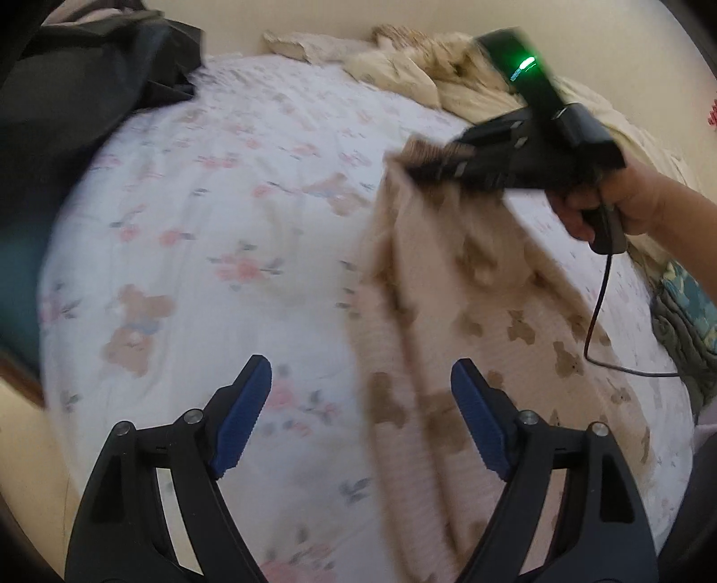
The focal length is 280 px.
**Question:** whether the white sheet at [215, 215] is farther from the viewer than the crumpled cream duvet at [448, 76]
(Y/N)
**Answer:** N

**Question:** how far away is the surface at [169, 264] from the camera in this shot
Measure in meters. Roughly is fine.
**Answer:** The surface at [169, 264] sits about 0.18 meters away.

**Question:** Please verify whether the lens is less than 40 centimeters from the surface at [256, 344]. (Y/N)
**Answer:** Y

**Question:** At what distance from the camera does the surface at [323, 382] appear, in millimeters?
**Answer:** It's 172 millimeters away.

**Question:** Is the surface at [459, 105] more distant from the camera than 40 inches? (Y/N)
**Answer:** N

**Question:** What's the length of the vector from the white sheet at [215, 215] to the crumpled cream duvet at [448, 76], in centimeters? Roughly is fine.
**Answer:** ~86 centimeters

